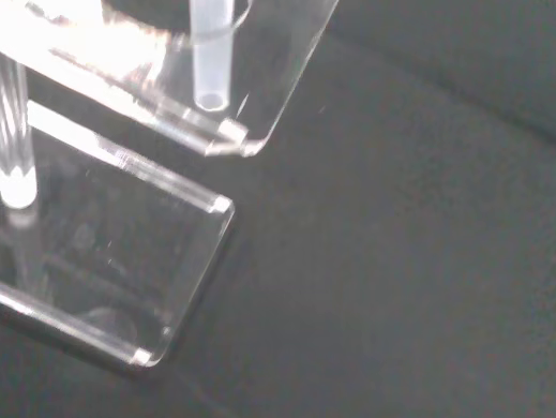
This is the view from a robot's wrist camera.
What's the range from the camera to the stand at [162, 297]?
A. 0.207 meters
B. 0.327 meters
B.
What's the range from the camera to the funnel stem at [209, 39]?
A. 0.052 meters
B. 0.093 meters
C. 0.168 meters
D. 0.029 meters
C.
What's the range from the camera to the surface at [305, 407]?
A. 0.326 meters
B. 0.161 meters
A.
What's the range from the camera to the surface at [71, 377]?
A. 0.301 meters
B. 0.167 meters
A.
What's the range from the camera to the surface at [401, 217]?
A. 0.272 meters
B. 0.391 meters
B.
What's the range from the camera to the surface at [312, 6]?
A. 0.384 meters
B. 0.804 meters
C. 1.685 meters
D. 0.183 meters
D.
